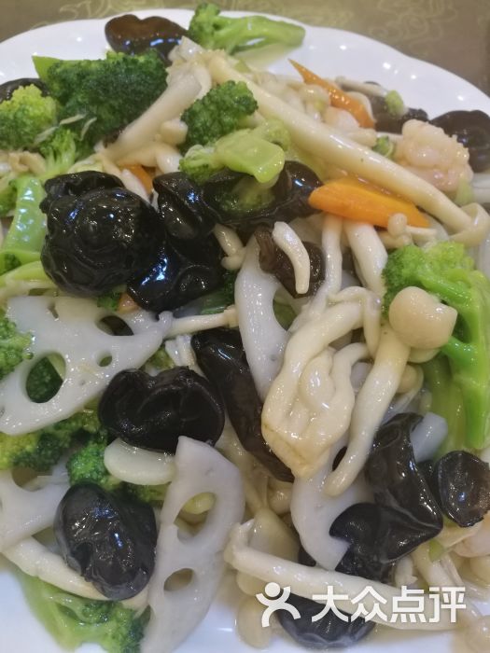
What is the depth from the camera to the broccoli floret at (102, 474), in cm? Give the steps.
Edge pixels: (70, 455), (169, 481)
Actual span across the line of sight ~ 3.5 cm
Apparent span = sqrt((169 - 70)**2 + (481 - 455)**2) = 102 px
Focal length ~ 510 px
Distance from the camera = focal length * actual span / apparent span = 510 * 3.5 / 102 = 17.5 cm
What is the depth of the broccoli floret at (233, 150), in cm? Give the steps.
Edge pixels: (184, 155), (283, 168)
Actual span across the line of sight ~ 4.2 cm
Apparent span = sqrt((283 - 184)**2 + (168 - 155)**2) = 100 px
Distance from the camera = focal length * actual span / apparent span = 510 * 4.2 / 100 = 21.4 cm
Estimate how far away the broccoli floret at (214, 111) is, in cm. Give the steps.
Edge pixels: (183, 144), (257, 105)
Actual span across the line of sight ~ 3.7 cm
Apparent span = sqrt((257 - 183)**2 + (144 - 105)**2) = 84 px
Distance from the camera = focal length * actual span / apparent span = 510 * 3.7 / 84 = 22.5 cm
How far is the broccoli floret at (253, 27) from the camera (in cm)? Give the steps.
Edge pixels: (190, 22), (299, 45)
Actual span across the line of sight ~ 6.0 cm
Apparent span = sqrt((299 - 190)**2 + (45 - 22)**2) = 111 px
Distance from the camera = focal length * actual span / apparent span = 510 * 6.0 / 111 = 27.6 cm
